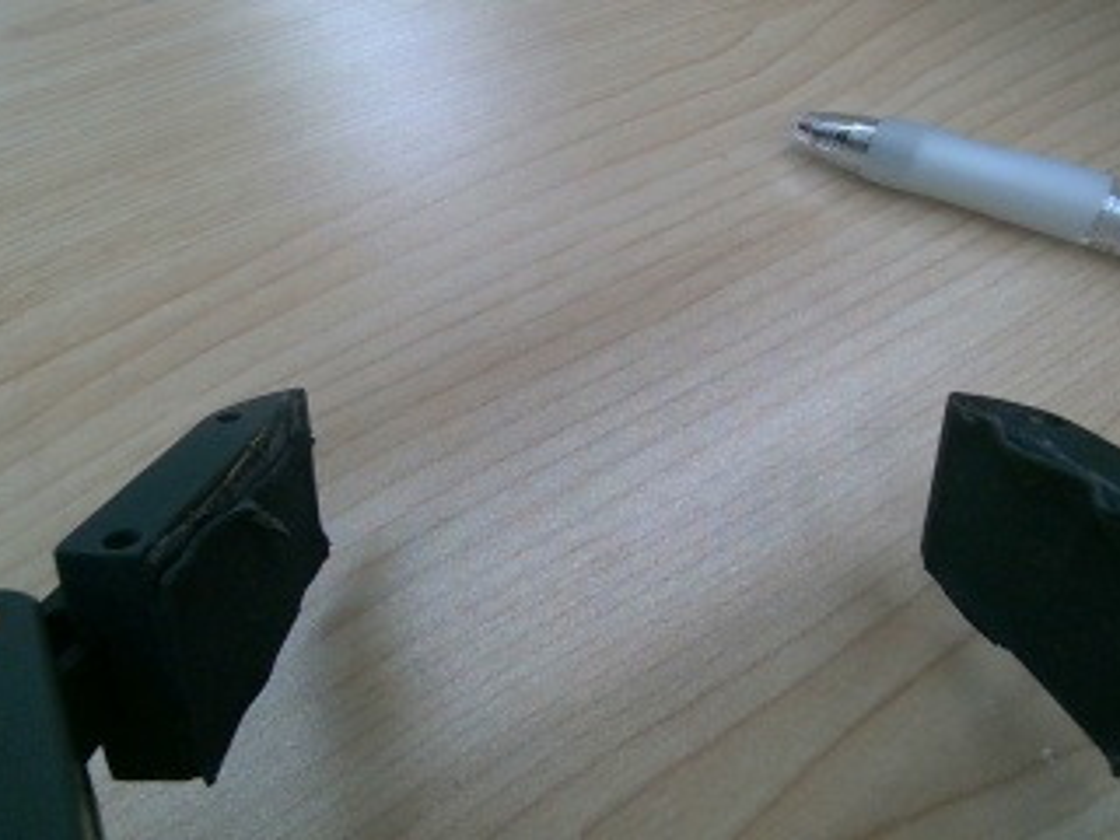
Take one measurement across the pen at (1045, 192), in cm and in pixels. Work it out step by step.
True size ≈ 1.1 cm
Edges: (1035, 227), (1056, 160)
Apparent size = √((1056 − 1035)² + (227 − 160)²) = 70 px
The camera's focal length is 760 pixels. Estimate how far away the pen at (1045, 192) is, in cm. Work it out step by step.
Distance from the camera = focal length × true size / apparent size = 760 × 1.1 / 70 = 11.9 cm
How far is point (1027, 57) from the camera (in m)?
0.159
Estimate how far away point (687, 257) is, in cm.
13.6
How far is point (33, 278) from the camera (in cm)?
14.1
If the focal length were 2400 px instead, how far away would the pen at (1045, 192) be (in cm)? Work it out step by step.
Distance from the camera = focal length × true size / apparent size = 2400 × 1.1 / 70 = 37.7 cm
